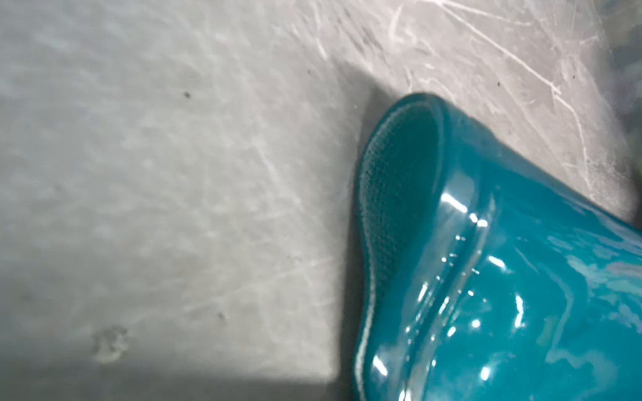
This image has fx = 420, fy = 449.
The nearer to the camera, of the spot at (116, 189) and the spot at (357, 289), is the spot at (116, 189).
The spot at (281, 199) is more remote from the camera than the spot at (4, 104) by 0.021 m.
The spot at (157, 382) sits 0.077 m from the camera.
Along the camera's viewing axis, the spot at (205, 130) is 0.089 m out.
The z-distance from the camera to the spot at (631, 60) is 0.238 m.
